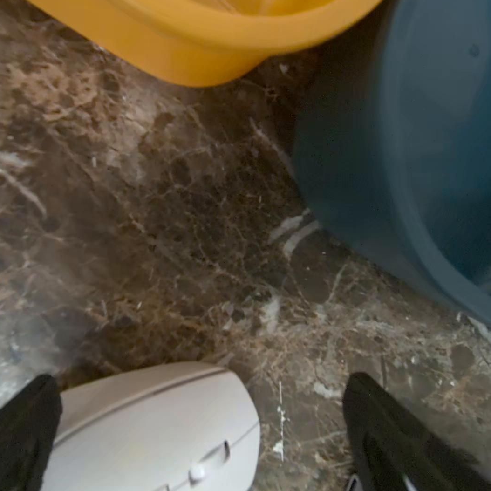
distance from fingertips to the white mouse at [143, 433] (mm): 26
